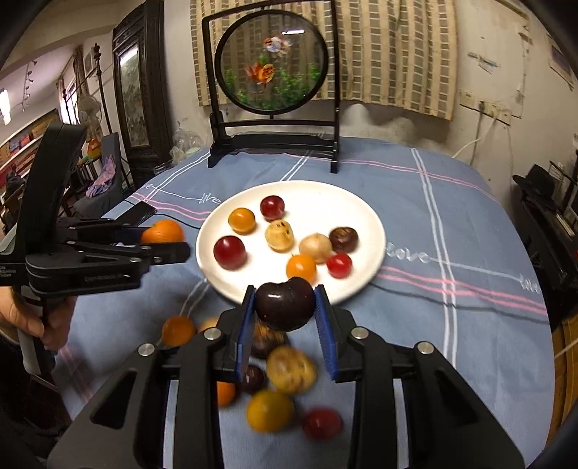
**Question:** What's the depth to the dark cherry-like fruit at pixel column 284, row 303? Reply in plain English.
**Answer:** The camera sees the dark cherry-like fruit at pixel column 284, row 303 at a depth of 10.8 cm.

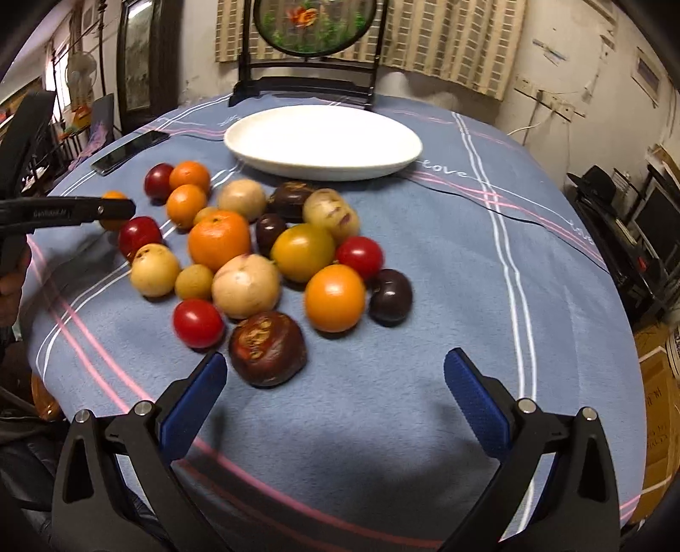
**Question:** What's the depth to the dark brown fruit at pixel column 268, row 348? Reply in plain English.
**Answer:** The camera sees the dark brown fruit at pixel column 268, row 348 at a depth of 11.8 cm.

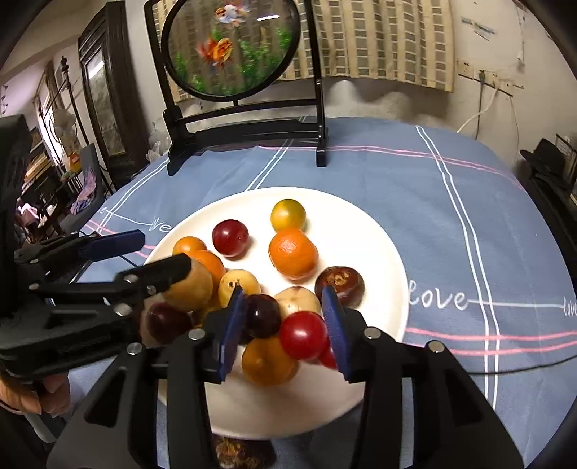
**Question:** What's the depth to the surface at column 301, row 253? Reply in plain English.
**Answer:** The camera sees the surface at column 301, row 253 at a depth of 18.0 cm.

